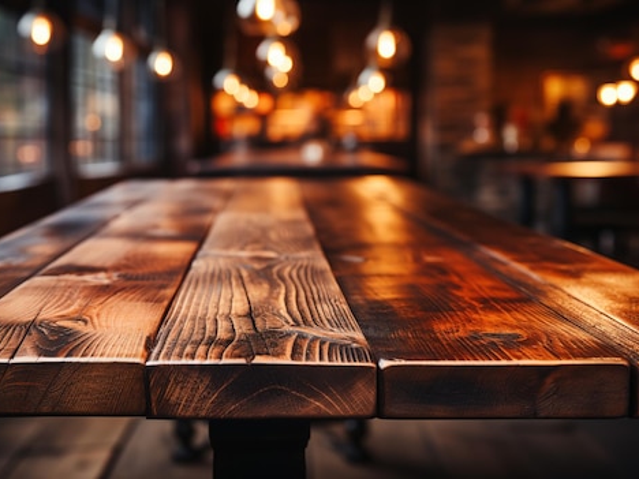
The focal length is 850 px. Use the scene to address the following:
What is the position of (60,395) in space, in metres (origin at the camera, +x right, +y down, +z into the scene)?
(-0.27, 0.16, 0.87)

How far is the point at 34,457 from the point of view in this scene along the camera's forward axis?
2.81 metres

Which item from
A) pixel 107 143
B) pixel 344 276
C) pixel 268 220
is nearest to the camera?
pixel 344 276

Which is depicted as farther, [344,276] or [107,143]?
[107,143]

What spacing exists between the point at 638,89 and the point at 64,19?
5555 millimetres

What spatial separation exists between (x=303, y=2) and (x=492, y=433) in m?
9.88

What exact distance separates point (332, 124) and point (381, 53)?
799 centimetres

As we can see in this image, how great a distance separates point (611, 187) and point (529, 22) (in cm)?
864

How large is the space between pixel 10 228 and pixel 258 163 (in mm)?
1766

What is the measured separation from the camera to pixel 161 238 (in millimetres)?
1835

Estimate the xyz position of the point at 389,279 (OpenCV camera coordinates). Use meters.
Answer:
(0.11, 0.06, 1.34)

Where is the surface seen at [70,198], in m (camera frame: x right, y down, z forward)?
(-1.89, -0.31, 6.37)

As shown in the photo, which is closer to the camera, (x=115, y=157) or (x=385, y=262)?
(x=385, y=262)

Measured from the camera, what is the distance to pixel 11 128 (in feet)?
18.4

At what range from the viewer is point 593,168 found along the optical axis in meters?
6.33

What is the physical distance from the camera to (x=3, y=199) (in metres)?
5.17

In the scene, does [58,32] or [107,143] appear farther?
[107,143]

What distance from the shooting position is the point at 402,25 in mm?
12330

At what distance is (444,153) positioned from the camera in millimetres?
11319

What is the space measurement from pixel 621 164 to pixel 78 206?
559cm

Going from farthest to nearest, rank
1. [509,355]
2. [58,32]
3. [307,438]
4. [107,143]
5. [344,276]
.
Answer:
[107,143] → [58,32] → [344,276] → [307,438] → [509,355]

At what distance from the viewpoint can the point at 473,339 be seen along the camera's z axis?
97cm

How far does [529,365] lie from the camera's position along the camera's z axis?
2.87 ft
